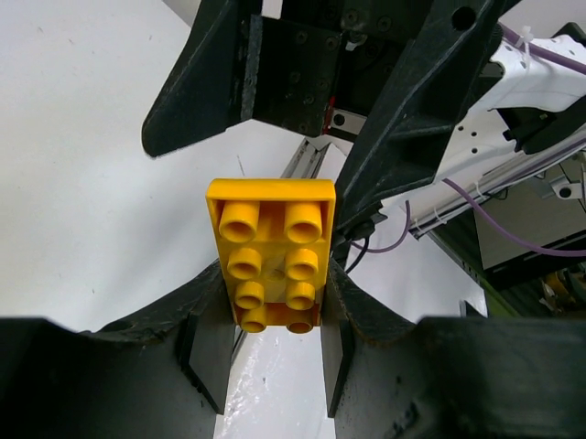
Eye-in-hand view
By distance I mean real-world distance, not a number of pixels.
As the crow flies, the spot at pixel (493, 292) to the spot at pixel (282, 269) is 366 centimetres.
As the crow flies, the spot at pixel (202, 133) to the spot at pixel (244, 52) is 4 centimetres.
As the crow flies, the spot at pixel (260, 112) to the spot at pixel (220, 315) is 12 centimetres.
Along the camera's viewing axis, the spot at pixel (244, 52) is 16 centimetres out.
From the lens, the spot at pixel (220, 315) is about 10 centimetres away.
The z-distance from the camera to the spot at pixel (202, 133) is 15 centimetres.
